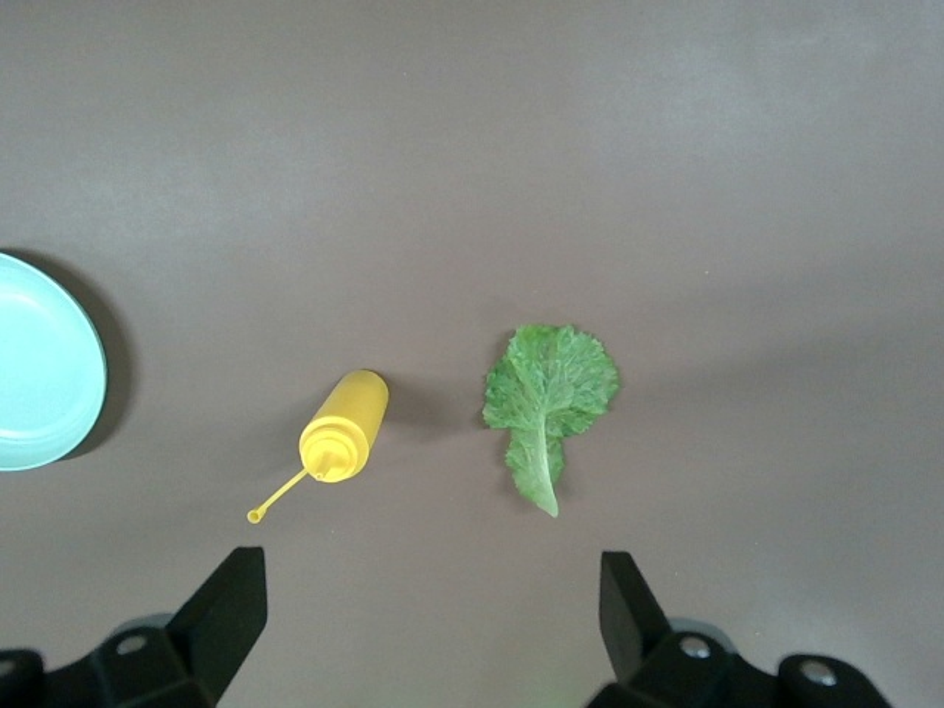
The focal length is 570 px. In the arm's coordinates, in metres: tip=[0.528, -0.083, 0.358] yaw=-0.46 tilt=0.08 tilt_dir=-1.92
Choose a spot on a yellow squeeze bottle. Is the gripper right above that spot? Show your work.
Yellow squeeze bottle: at (344, 425)
Going straight down, the gripper lands at: (455, 343)
Offset right in the picture ≈ -0.073 m
Offset up in the picture ≈ -0.029 m
Picture right, in the arm's axes = (cos(yaw), sin(yaw)) = (cos(-0.46), sin(-0.46)) = (0.896, -0.444)
Picture up, in the arm's axes = (-sin(yaw), cos(yaw)) = (0.444, 0.896)
Move = offset right · picture right + offset up · picture up = -0.073 · (0.896, -0.444) + (-0.029) · (0.444, 0.896) = (-0.078, 0.006) m
Goal = tip + move = (0.528, -0.083) + (-0.078, 0.006) = (0.450, -0.077) m
Distance to move = √((-0.078)² + 0.006²) = 0.078 m
Lined up (within 0.02 m)? 0.078 ≥ 0.02, so no
